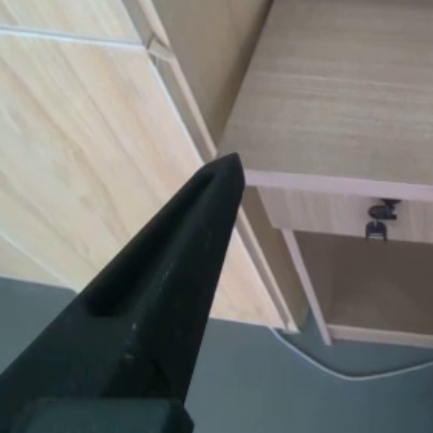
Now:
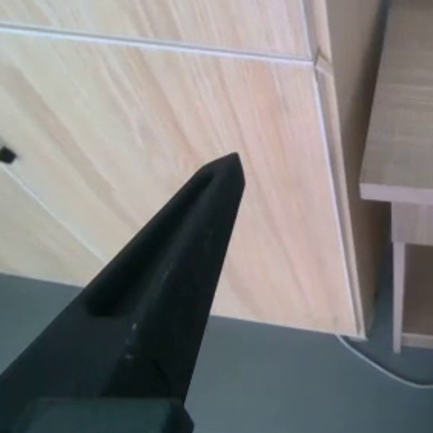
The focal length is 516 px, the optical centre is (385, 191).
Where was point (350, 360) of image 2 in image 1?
[286, 353]
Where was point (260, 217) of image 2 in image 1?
[151, 204]
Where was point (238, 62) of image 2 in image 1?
[77, 46]
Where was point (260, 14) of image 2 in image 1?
out of view
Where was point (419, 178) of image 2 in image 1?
[271, 162]
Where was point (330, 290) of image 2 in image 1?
[243, 280]
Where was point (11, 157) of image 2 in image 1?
out of view
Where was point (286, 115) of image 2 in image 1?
[139, 100]
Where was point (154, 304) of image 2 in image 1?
on the gripper
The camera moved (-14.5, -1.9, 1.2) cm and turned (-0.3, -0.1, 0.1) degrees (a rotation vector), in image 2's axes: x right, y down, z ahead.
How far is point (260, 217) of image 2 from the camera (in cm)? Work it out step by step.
Same point in image 1: (151, 204)
Lens distortion: small
With the camera's turn undone = (151, 204) rotated by (0.3, 0.1, -0.1) degrees = (152, 202)
Shift in x = 152 - 260 = -108 px
Pixels from centre = 152 - 385 = -233 px
Depth = (focal length * move right - pixels from centre * move ahead) / shift = (516 * (-14.5) - (-233) * 1.2) / (-108) = (-7482 - (-279.6)) / (-108) = -7202.4 / (-108) = 66.7 cm
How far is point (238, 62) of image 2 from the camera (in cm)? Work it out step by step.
Same point in image 1: (77, 46)
Lens distortion: small
With the camera's turn undone = (77, 46) rotated by (0.3, 0.1, -0.1) degrees = (78, 44)
Shift in x = 78 - 238 = -160 px
Pixels from centre = 78 - 385 = -307 px
Depth = (focal length * move right - pixels from centre * move ahead) / shift = (516 * (-14.5) - (-307) * 1.2) / (-160) = (-7482 - (-368.4)) / (-160) = -7113.6 / (-160) = 44.5 cm
